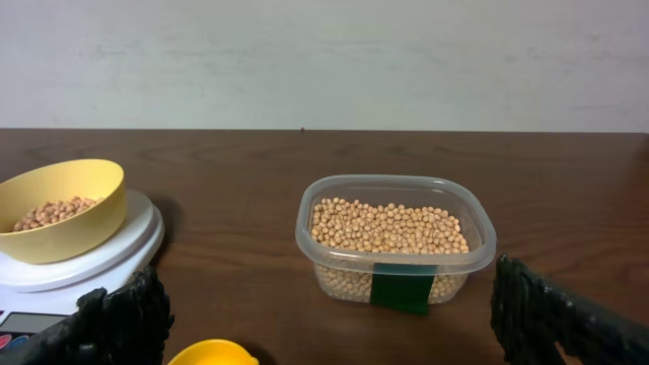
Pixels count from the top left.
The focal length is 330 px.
**Relative to the hand, does the white scale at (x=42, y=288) fall on the left or right? Return JSON.**
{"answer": "left"}

**What is the forward (approach-axis) distance from the jaw tips to the white scale, in centimeters? Return JSON.**
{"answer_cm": 13.7}

**From where this photo was taken, how far away is the pale yellow bowl at (x=82, y=177), in centimeters? Return JSON.**
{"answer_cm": 34.1}

**The pale yellow bowl at (x=82, y=177) sits on which side of the fingers, left or right? Return JSON.**
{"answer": "left"}

